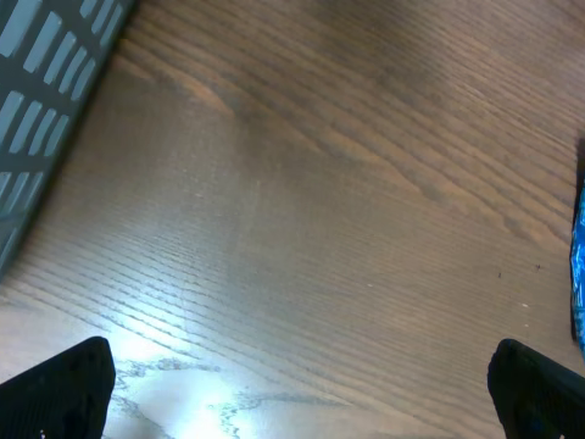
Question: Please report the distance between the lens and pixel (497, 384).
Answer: 93 millimeters.

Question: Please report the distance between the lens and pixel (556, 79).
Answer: 338 millimeters.

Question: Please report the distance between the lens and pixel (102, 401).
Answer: 98 millimeters.

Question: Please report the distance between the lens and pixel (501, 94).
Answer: 329 millimeters.

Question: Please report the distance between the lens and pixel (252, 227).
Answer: 298 millimeters.

